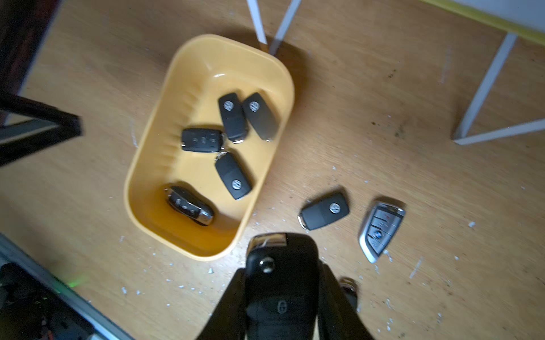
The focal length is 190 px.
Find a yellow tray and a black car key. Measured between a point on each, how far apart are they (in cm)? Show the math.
Yellow tray: at (216, 66), depth ≈ 28.3 cm
Black car key: at (230, 170), depth ≈ 27.2 cm
Gap across the image ≈ 14.6 cm
Depth gap = 28.3 - 27.2 = 1.1 cm
Distance = sqrt(gap across the image^2 + depth gap^2) = sqrt(14.6^2 + 1.1^2) = 14.6 cm
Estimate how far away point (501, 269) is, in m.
0.242
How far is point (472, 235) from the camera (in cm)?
24.8
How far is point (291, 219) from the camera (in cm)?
28.0
